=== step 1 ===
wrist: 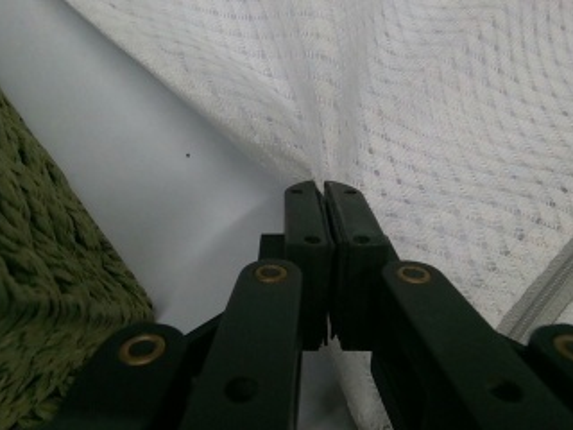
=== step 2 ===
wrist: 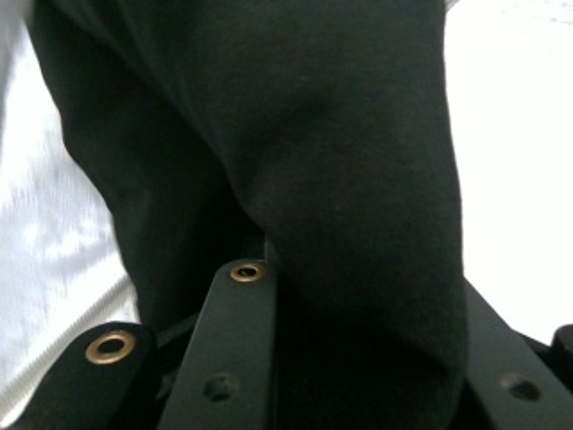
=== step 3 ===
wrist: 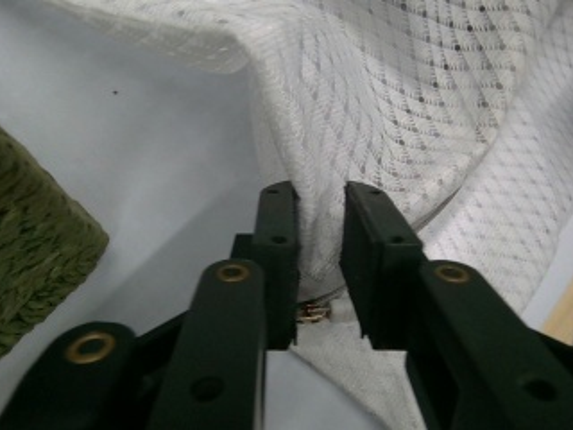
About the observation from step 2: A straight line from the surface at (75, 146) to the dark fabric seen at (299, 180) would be 8.7 centimeters long.
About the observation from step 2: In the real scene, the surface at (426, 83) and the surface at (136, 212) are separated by 9.7 centimeters, point to point.
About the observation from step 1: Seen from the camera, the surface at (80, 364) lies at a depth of 10.1 centimeters.
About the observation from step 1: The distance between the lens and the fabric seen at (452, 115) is 13.5 centimeters.
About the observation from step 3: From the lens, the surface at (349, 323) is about 11.8 centimeters away.
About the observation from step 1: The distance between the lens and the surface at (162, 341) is 6.1 centimeters.
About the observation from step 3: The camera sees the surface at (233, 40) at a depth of 10.5 centimeters.
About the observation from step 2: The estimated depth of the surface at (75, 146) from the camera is 12.0 centimeters.
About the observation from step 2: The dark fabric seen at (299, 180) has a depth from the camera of 6.7 centimeters.
